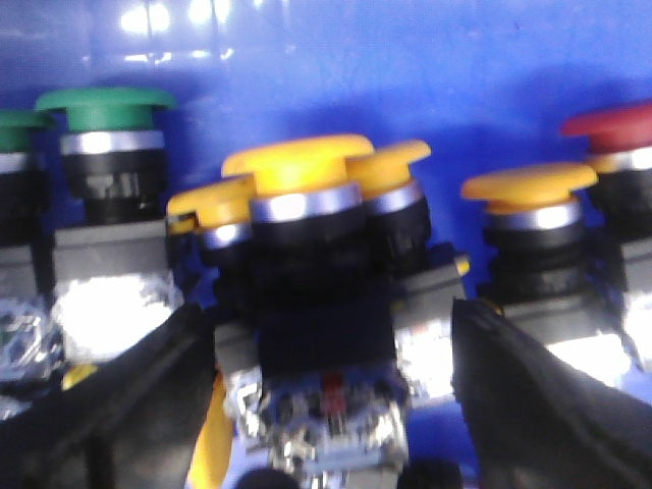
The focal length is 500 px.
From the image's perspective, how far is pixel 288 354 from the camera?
119 mm

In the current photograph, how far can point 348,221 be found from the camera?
12.2cm

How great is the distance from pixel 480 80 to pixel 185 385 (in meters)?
0.134

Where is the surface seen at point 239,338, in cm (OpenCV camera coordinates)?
(-2.6, 3.4, 14.7)

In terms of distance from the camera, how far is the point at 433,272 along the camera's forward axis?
14.9 cm

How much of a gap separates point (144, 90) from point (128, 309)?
0.063 m

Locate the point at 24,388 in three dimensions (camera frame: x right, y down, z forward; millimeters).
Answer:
(-89, 49, 148)

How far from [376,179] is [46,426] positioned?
0.102m

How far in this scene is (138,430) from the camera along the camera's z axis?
0.078 metres

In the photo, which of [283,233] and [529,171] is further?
[529,171]

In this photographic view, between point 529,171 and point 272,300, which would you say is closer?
point 272,300

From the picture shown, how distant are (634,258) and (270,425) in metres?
0.114

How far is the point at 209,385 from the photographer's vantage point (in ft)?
0.363

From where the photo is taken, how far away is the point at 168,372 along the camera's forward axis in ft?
0.289

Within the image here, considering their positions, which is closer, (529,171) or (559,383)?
(559,383)

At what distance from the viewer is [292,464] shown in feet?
0.384

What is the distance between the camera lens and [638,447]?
6.1 centimetres

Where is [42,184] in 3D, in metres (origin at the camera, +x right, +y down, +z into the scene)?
(-0.085, -0.011, 0.151)

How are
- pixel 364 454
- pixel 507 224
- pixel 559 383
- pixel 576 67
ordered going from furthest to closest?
pixel 576 67 > pixel 507 224 > pixel 364 454 > pixel 559 383

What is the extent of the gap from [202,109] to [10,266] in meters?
0.075

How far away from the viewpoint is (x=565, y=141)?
0.569ft

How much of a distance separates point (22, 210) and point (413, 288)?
117 millimetres

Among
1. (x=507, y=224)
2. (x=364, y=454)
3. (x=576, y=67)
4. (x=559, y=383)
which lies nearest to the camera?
(x=559, y=383)
